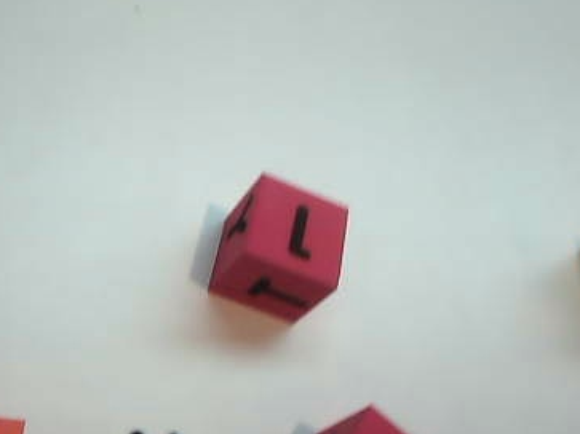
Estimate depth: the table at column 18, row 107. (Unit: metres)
0.38 m

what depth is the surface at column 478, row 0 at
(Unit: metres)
0.64 m

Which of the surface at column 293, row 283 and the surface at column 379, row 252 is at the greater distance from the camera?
the surface at column 379, row 252

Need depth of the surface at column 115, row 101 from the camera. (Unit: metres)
0.42 m

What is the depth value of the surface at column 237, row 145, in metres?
0.44 m

